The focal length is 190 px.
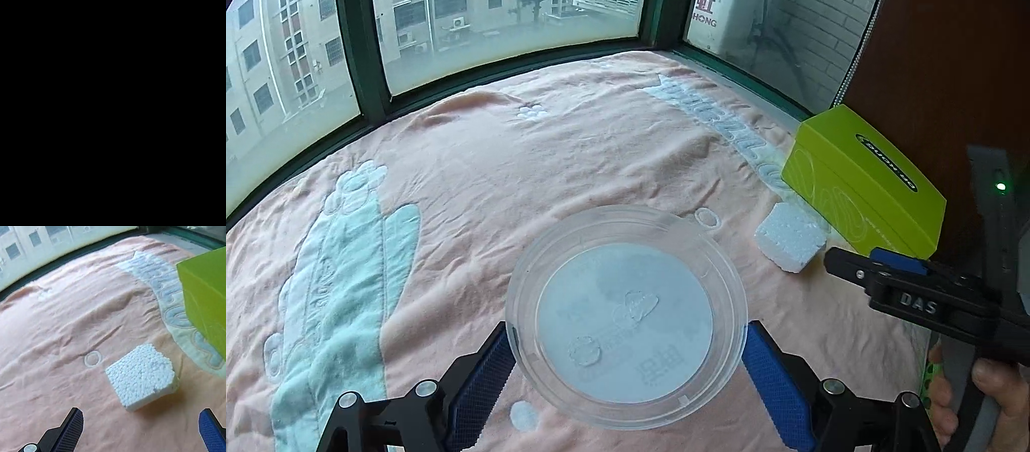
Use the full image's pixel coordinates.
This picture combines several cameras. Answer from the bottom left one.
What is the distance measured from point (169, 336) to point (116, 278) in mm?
203

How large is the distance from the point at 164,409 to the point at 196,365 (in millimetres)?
65

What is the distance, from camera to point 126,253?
475mm

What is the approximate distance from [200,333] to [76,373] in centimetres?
17.2

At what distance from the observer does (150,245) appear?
47.2 cm

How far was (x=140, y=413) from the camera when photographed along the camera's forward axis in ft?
0.59

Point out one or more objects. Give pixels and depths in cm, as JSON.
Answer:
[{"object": "white foam block", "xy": [144, 377], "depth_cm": 17.6}]

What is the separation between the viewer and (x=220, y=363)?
190mm

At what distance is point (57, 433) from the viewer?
0.08 meters

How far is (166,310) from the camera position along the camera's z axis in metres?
0.28

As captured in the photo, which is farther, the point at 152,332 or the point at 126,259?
the point at 126,259

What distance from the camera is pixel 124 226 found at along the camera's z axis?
0.59 meters

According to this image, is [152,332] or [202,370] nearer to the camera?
[202,370]

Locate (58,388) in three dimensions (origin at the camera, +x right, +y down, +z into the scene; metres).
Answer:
(-0.073, 0.062, 0.231)

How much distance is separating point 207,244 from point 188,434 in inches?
18.85

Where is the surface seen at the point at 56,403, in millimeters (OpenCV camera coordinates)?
(-73, 77, 217)

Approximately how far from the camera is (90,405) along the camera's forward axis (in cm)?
20.2

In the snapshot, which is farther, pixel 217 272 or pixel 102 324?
pixel 102 324
